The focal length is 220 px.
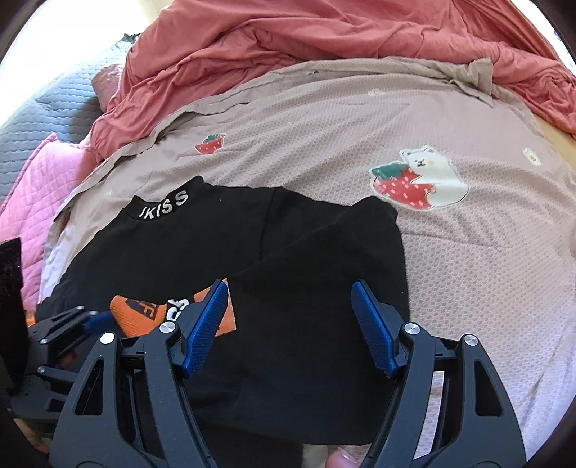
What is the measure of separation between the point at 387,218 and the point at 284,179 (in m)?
0.120

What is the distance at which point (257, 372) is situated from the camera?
0.126 m

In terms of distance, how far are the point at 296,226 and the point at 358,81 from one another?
291 mm

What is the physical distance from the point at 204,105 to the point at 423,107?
0.412 m

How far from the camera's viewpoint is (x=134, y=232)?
0.838ft

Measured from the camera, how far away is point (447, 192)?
159mm

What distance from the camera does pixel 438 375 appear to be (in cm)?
9.4

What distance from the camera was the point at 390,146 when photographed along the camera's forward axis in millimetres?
213

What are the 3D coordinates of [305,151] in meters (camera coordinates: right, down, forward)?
(0.021, -0.092, 0.249)

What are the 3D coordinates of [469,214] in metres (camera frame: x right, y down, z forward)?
(0.158, -0.013, 0.145)

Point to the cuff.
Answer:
(137,313)

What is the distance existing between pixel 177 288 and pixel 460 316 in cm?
23.8

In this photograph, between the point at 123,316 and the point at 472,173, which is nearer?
the point at 123,316

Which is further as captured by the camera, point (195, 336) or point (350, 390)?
point (350, 390)

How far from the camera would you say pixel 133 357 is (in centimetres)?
6.0

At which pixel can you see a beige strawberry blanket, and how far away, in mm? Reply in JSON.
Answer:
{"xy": [468, 270], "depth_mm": 126}

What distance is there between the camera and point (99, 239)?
0.282 meters

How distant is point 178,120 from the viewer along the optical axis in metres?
0.399

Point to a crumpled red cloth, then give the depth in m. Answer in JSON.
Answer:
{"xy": [324, 43], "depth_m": 0.311}

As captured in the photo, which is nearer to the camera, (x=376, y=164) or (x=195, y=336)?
(x=195, y=336)
